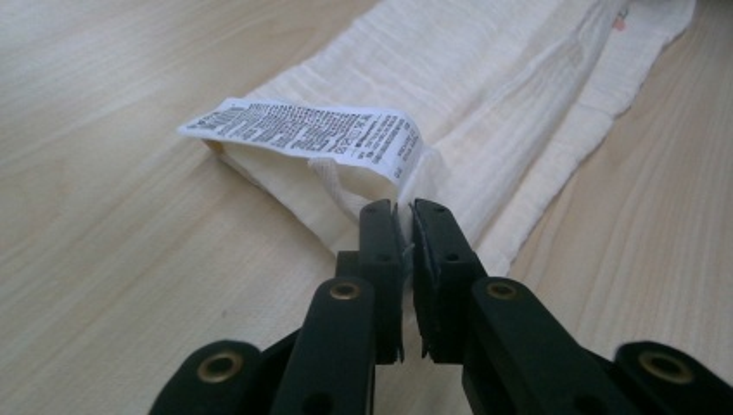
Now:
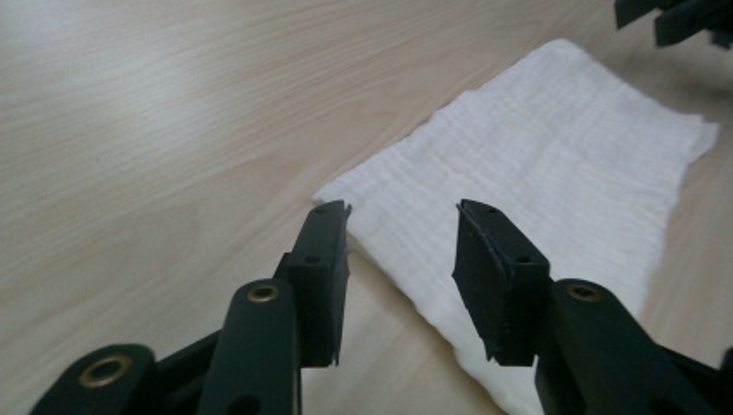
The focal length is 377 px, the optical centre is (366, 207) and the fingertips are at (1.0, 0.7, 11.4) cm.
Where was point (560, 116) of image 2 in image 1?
[509, 7]
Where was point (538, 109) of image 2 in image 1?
[481, 2]
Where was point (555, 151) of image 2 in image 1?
[502, 47]
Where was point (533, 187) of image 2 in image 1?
[473, 90]
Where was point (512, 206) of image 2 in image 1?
[448, 117]
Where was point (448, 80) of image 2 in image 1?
out of view
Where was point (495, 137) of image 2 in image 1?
[427, 38]
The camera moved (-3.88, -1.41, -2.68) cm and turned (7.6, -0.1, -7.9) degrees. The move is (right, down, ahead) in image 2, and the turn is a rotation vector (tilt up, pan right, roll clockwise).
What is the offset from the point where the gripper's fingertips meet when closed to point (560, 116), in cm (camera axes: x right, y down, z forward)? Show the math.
Match in image 1: (509, 7)
Lens distortion: small
Corrected for the turn = (509, 7) rotated by (-7.6, 0.1, 7.9) degrees = (523, 87)
Disparity in x = 523 - 560 = -37 px
Pixels from centre = 523 - 366 = 157 px
Depth = (focal length * move right - pixels from centre * move ahead) / disparity = (377 * (-3.88) - 157 * (-2.68)) / (-37) = (-1462.76 - (-420.76)) / (-37) = -1042 / (-37) = 28.2 cm
Right of the camera ≈ 14.7 cm
Down from the camera ≈ -6.9 cm
Offset = (right, down, depth) - fingertips = (14.7, -6.9, 28.2) - (1.0, 0.7, 11.4) = (13.7, -7.6, 16.8) cm
If I closed now, would that point be between the fingertips? no
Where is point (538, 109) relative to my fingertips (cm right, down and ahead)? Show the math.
Match in image 1: (481, 2)
Lens distortion: small
Corrected for the turn = (481, 2) rotated by (-7.6, 0.1, 7.9) degrees = (497, 79)
Disparity in x = 497 - 538 = -41 px
Pixels from centre = 497 - 366 = 131 px
Depth = (focal length * move right - pixels from centre * move ahead) / disparity = (377 * (-3.88) - 131 * (-2.68)) / (-41) = (-1462.76 - (-351.08)) / (-41) = -1111.68 / (-41) = 27.1 cm
Right of the camera = (x - centre x) * depth / focal length = (538 - 366) * 27.1 / 377 = 12.4 cm
Down from the camera = (y - centre y) * depth / focal length = (109 - 207) * 27.1 / 377 = -7.0 cm
Offset = (right, down, depth) - fingertips = (12.4, -7.0, 27.1) - (1.0, 0.7, 11.4) = (11.4, -7.7, 15.7) cm
If I closed now, would that point be between the fingertips? no
